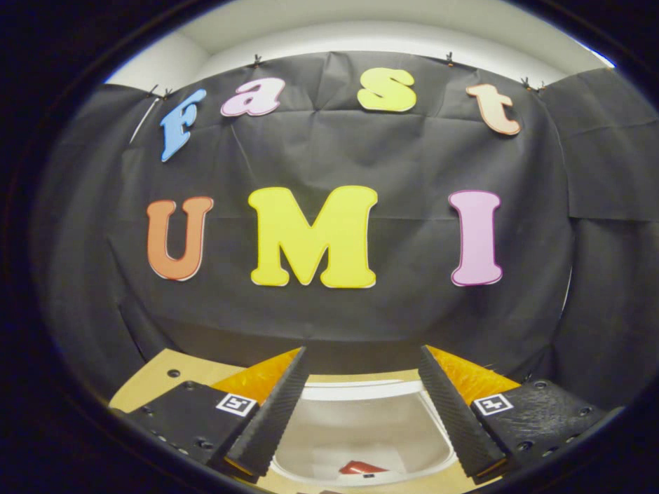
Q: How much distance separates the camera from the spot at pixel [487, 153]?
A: around 50.0 cm
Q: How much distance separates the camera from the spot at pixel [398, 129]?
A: around 54.5 cm
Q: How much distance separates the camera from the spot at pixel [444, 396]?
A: around 7.6 cm
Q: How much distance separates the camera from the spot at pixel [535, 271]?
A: around 50.0 cm
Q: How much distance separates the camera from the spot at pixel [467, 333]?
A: around 56.5 cm
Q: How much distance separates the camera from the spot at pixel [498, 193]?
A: around 50.0 cm
